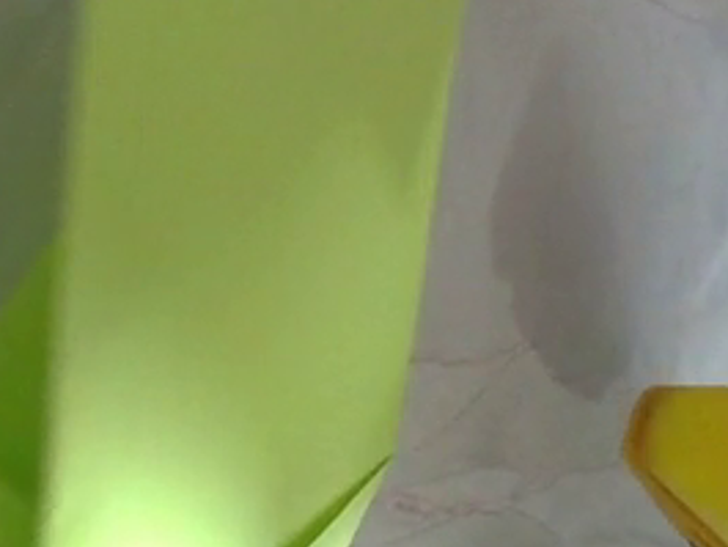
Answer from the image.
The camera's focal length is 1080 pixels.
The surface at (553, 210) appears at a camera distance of 237 mm.
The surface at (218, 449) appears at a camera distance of 154 mm.
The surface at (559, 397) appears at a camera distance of 255 mm.
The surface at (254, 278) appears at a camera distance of 150 mm.
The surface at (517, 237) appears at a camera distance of 228 mm.
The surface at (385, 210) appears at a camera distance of 173 mm.
